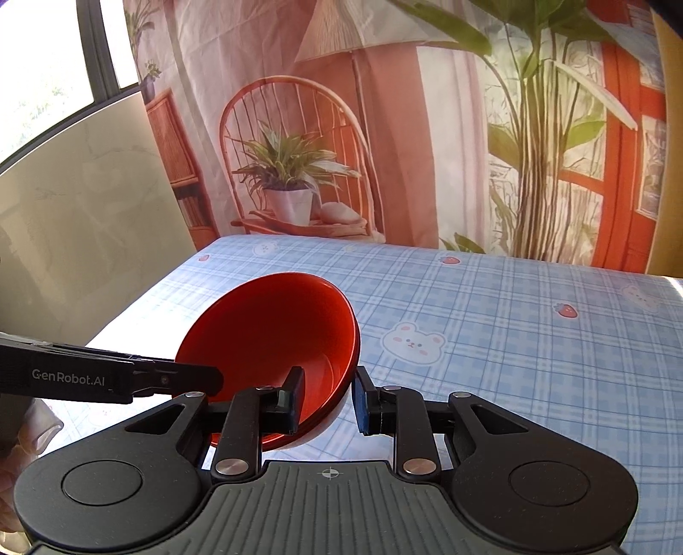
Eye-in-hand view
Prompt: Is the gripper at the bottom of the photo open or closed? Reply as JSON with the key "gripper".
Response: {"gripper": "open"}

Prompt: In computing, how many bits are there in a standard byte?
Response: Eight bits

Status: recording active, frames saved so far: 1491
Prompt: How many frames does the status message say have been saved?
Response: 1491 frames

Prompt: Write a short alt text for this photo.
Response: A red bowl tilted on its side between black grippers over a blue plaid tablecloth.

Prompt: If you stretched a string from the tablecloth at (512, 342) straight to the point at (324, 75), how long would it be? Answer in cm. Just the number.
Response: 51.1

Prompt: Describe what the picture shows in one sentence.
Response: A red bowl is tipped up near two black grippers on a table with a blue plaid cover, in front of a backdrop printed with plants, a curtain and a wicker-style chair.

